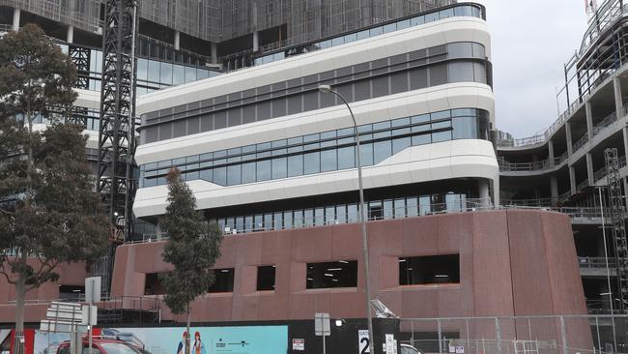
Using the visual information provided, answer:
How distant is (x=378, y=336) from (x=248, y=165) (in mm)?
28401

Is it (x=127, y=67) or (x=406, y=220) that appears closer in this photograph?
(x=406, y=220)

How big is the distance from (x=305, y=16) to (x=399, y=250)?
144ft

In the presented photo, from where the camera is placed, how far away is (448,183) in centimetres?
4491

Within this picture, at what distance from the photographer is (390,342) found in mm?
26094

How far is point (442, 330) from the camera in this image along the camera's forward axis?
3631 centimetres

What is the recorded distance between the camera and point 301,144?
49844 mm

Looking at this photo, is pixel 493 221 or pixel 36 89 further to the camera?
pixel 493 221

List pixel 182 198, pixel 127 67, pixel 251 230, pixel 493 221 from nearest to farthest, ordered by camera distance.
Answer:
pixel 182 198 < pixel 493 221 < pixel 251 230 < pixel 127 67

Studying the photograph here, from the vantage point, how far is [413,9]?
70.7 metres

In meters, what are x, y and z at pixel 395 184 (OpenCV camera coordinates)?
(5.50, 0.49, 45.28)

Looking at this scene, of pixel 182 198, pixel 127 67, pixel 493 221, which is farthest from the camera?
pixel 127 67

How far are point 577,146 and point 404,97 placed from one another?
104 ft

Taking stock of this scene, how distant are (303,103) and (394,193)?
398 inches

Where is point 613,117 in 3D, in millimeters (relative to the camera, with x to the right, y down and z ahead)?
(27294, -5406, 61156)

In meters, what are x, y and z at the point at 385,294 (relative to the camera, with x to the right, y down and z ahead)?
(4.35, 7.10, 40.66)

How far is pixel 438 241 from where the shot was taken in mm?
39969

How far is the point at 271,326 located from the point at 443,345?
949cm

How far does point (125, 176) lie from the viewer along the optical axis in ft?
209

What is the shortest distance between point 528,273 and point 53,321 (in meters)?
25.7

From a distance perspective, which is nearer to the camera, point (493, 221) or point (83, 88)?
point (493, 221)

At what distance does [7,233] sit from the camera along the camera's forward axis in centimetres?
2555

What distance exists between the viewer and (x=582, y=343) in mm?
36094
